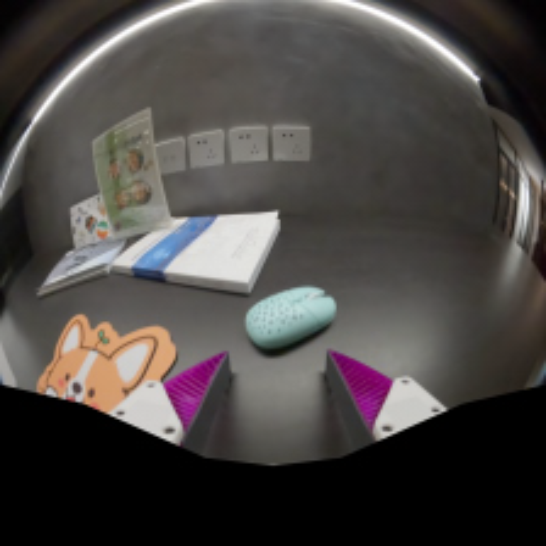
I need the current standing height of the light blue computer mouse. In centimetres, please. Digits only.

3.6

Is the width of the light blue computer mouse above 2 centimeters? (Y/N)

Y.

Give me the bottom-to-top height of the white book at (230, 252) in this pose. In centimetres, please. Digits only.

3.4

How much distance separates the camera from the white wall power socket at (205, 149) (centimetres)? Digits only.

44.0

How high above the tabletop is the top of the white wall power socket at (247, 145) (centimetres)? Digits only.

22.9

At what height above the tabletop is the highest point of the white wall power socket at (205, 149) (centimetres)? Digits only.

23.0

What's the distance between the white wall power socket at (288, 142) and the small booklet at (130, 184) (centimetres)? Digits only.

40.1

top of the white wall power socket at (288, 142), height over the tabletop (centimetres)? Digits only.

23.1

